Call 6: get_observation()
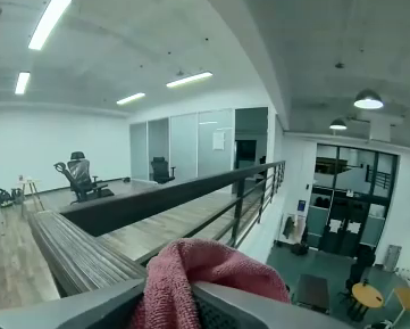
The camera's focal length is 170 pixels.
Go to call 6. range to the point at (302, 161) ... 22ft
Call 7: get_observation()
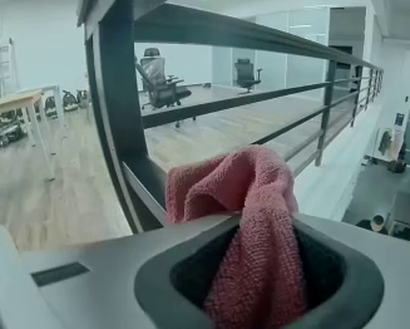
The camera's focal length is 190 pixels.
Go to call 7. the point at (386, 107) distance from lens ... 15ft
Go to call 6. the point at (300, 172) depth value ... 22ft
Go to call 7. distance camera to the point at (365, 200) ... 14ft
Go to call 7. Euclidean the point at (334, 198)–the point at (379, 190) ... 18ft
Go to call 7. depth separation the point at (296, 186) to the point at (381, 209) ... 8ft
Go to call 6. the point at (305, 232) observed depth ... 22ft
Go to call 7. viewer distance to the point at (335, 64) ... 3ft
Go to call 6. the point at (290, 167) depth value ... 23ft
